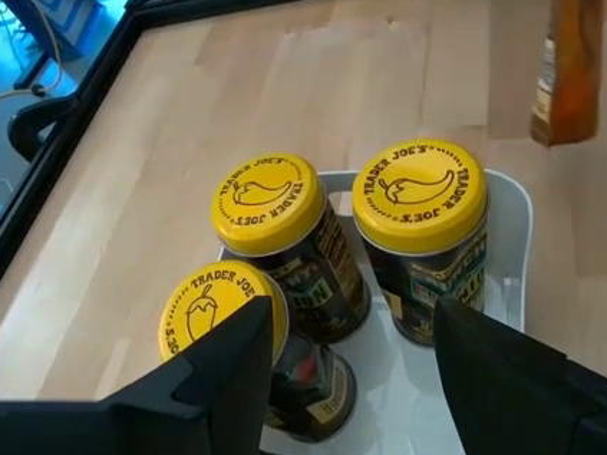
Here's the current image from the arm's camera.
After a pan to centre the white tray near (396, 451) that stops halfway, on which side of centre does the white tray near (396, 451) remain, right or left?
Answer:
right
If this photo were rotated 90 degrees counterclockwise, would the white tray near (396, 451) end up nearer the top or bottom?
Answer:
top
